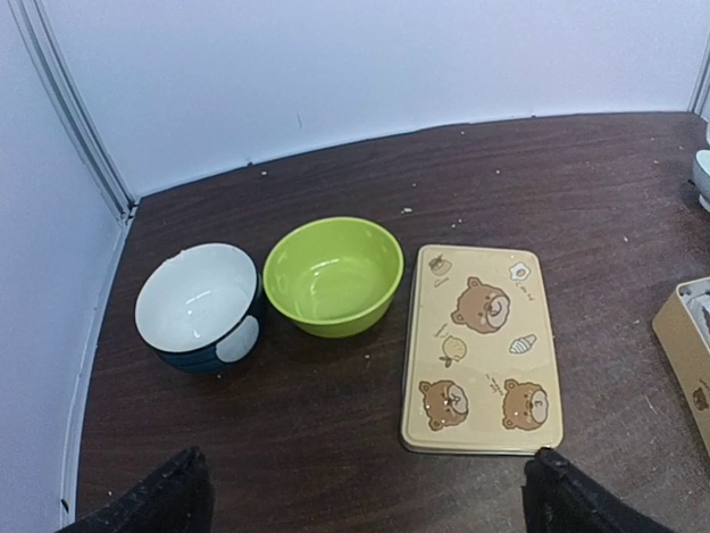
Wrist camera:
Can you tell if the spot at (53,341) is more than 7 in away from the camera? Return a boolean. true
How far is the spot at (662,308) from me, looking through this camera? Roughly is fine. Its depth is about 10 in.
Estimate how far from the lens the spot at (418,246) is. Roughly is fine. The camera is 15 in from the spot at (418,246).
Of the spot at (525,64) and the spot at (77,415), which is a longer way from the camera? I'd go with the spot at (525,64).
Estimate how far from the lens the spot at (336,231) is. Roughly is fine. About 14 in.
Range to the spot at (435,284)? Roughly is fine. Its depth is about 13 in.
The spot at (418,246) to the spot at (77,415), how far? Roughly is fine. They're about 15 in apart.
